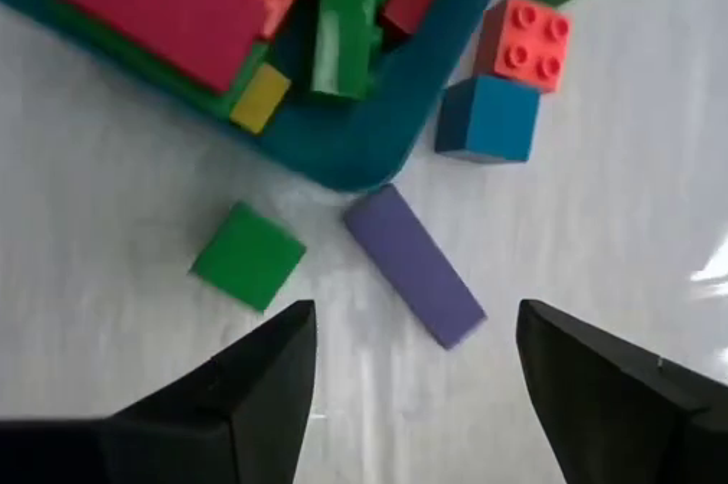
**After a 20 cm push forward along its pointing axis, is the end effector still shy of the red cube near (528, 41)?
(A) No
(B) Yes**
A

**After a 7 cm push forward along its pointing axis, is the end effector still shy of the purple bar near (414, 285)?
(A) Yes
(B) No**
A

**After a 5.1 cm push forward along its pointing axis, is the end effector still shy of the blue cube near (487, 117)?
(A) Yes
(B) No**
A

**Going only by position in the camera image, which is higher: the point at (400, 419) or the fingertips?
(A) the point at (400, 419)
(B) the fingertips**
B

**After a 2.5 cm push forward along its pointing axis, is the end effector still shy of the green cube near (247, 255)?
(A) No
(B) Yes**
B

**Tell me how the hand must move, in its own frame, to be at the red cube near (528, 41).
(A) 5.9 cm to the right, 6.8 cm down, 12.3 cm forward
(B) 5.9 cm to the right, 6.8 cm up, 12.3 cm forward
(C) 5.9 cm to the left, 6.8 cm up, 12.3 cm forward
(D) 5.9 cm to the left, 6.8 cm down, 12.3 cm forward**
B

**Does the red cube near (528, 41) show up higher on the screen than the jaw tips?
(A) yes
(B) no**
A

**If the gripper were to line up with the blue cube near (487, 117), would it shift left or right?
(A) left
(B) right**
B

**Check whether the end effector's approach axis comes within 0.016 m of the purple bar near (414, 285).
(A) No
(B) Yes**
A

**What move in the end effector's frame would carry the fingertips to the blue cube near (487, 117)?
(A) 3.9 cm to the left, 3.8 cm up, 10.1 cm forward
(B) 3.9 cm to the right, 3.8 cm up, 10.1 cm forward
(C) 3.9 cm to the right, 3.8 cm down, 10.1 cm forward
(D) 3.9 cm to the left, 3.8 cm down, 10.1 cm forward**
B

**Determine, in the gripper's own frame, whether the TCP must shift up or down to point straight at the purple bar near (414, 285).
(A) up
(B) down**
B

